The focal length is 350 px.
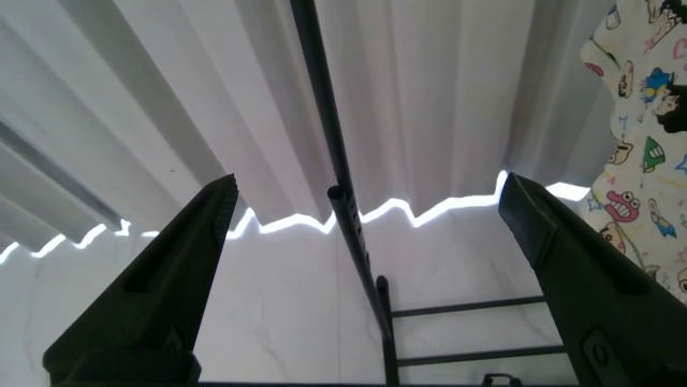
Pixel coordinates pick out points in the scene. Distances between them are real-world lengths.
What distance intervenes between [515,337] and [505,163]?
0.536 m

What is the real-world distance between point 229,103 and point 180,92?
117mm

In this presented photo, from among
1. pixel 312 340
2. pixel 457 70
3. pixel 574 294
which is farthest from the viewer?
pixel 312 340

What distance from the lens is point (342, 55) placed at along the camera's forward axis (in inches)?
32.44

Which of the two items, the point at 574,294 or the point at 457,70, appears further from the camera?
the point at 457,70

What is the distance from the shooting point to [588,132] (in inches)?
41.06

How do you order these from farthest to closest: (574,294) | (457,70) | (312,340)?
(312,340)
(457,70)
(574,294)

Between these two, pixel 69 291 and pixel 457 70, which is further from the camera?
pixel 69 291

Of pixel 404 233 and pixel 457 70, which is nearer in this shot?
pixel 457 70

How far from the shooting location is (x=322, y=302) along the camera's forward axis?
1.146 metres

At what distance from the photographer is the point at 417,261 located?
1176 mm

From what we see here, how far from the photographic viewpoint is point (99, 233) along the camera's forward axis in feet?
4.661

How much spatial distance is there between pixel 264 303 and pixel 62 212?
85.9cm

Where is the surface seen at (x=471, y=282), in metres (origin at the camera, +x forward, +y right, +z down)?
(1.111, 0.416, 0.282)

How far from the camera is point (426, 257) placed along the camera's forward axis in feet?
3.858

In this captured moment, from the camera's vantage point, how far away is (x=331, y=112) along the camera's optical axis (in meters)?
0.334

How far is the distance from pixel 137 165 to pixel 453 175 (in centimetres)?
99.4

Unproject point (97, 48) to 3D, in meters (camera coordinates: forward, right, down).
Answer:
(0.766, -0.541, -0.321)

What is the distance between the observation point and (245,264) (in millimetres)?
1259

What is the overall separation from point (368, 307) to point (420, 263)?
8.91 inches

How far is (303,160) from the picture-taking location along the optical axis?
1.069 m

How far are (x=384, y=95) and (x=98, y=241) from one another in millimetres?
1288

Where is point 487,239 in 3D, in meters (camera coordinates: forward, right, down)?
(1.173, 0.494, 0.153)
